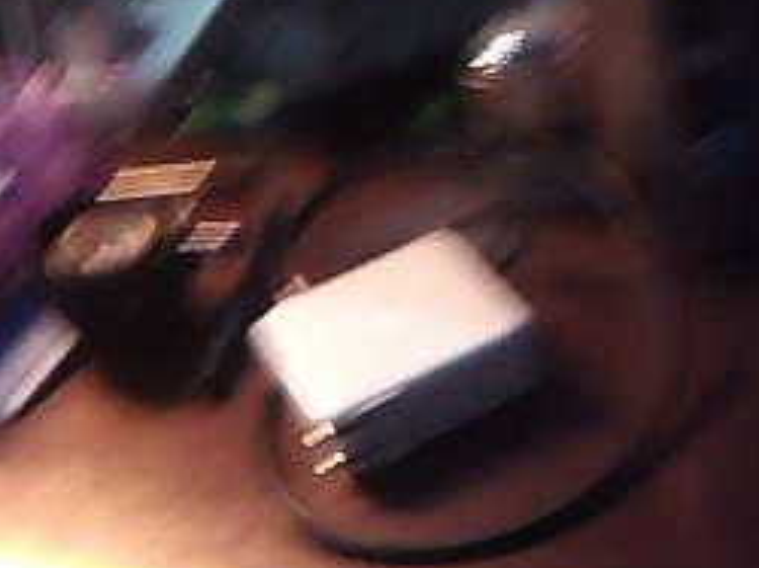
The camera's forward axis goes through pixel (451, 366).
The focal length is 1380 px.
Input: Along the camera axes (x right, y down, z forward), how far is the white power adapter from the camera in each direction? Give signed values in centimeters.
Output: (-2.2, -0.5, 46.1)
